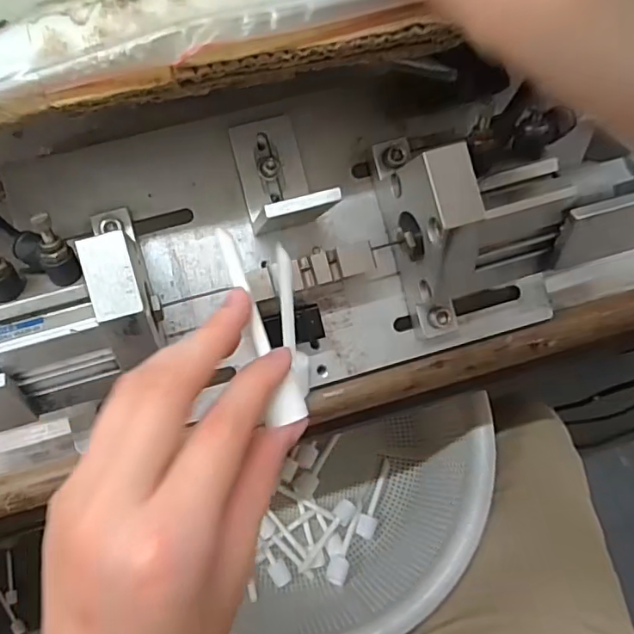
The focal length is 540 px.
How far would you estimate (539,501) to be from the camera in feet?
1.528

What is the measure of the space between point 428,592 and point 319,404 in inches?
9.19

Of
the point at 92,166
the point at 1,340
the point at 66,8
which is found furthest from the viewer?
the point at 92,166

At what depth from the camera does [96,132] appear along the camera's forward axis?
31.9 cm

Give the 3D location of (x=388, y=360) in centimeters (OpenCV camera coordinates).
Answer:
(3.8, 2.4, 31.4)

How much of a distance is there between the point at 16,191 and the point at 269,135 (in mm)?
139

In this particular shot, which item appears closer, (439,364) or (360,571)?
(439,364)

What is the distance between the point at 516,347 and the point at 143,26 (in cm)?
26.3

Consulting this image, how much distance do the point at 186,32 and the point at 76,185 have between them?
0.124 meters

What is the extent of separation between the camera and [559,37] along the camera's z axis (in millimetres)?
143

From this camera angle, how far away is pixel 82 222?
0.270m

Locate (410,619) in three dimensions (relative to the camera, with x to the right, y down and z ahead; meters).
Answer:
(0.069, 0.232, 0.438)

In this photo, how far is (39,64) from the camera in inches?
7.18

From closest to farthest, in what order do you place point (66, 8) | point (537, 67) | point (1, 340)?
1. point (537, 67)
2. point (66, 8)
3. point (1, 340)

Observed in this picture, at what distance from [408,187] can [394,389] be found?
0.116m

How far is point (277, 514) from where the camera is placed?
549 millimetres

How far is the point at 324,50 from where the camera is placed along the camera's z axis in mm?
209

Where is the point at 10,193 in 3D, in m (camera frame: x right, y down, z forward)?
(-0.162, -0.066, 0.261)

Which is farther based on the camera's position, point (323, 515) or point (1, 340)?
point (323, 515)

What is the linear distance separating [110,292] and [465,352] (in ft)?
0.678

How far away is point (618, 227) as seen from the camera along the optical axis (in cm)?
27.5

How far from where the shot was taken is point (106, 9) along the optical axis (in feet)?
0.616

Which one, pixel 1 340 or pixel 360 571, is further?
pixel 360 571
